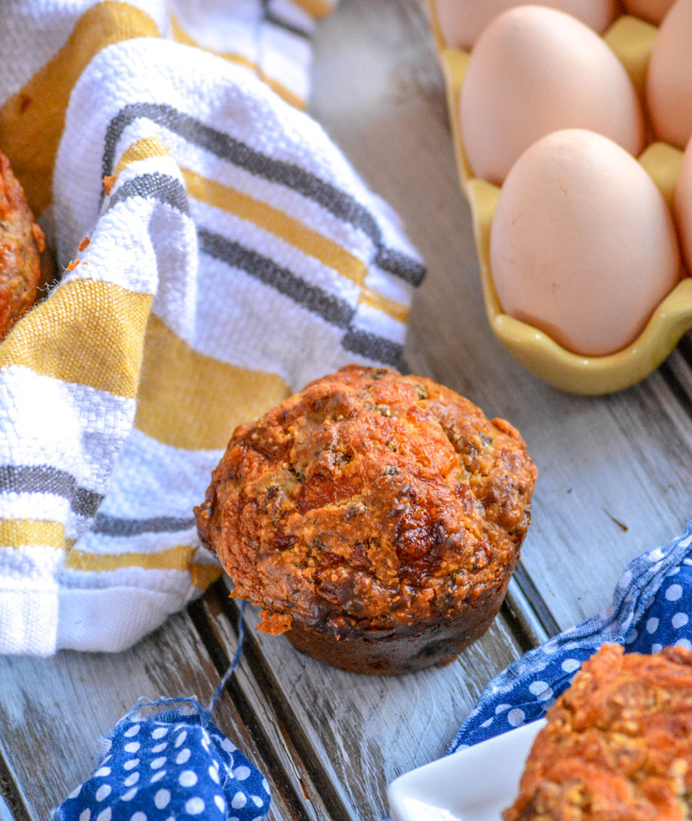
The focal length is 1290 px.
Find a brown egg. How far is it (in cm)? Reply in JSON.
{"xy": [582, 243], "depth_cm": 30.9}
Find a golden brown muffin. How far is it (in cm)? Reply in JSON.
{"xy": [373, 518], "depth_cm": 28.2}
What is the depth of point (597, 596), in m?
0.322
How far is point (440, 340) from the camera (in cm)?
36.0
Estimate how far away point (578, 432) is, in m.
0.341
